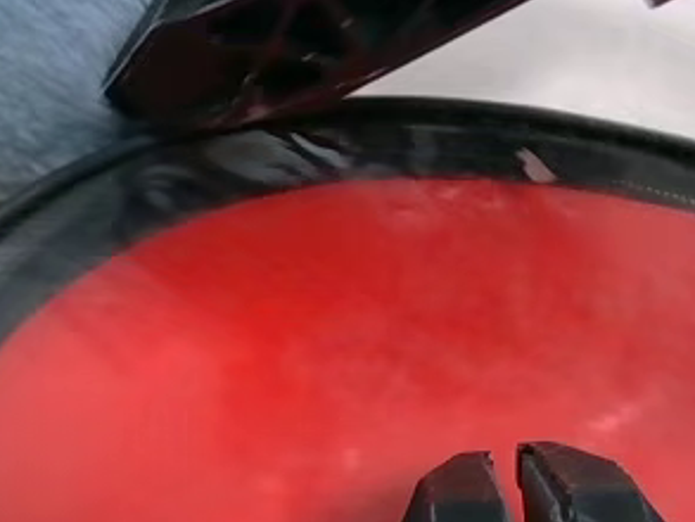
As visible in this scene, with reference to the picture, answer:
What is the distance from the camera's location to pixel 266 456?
11.1 centimetres

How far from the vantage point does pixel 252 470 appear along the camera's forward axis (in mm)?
110

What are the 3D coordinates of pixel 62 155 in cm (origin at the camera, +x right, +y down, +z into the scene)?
(-4.2, -1.5, 14.5)

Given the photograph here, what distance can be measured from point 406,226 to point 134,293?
4.1cm

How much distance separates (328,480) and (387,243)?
0.041 m

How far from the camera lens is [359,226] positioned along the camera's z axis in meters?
0.140

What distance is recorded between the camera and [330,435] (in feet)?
0.376

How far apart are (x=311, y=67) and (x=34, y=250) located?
46 millimetres

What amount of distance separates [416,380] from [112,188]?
5.0 cm

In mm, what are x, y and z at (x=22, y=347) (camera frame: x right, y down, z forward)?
(-40, 11, 117)

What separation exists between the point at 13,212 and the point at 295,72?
4.3 cm

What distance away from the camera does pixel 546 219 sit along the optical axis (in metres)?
0.146

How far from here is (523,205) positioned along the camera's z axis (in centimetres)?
14.8

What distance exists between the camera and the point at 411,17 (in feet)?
0.426

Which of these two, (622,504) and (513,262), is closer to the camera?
(622,504)

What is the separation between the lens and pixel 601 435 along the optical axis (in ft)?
0.387

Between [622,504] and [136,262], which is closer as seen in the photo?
[622,504]

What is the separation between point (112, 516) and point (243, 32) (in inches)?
2.56

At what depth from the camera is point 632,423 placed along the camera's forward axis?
4.73 inches

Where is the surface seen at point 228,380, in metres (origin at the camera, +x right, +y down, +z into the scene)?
(-0.015, 0.015, 0.118)
